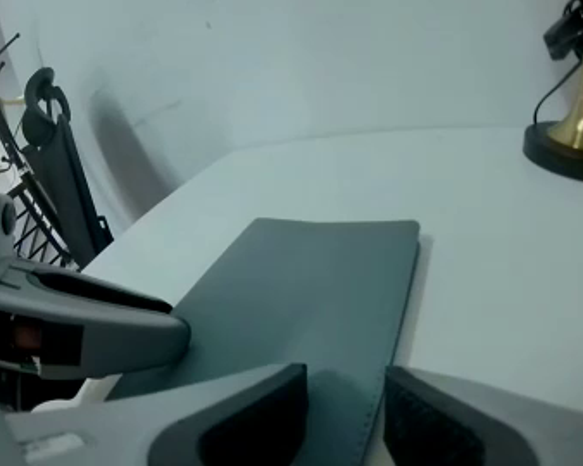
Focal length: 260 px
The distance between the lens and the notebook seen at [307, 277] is 0.158 m.
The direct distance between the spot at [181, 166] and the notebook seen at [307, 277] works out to 0.692 m.
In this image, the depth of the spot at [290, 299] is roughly 0.152 m.
